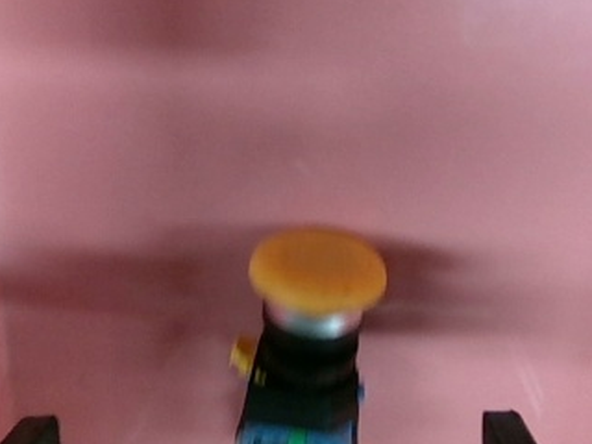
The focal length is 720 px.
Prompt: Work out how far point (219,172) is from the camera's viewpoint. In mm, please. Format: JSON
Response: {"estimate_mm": 215}

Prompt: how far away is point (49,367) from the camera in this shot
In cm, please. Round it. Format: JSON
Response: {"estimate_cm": 25}

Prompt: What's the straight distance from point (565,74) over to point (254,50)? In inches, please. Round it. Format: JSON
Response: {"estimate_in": 3}

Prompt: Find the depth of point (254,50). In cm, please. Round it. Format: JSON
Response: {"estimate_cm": 20}

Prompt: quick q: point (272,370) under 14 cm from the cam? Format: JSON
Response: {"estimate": false}

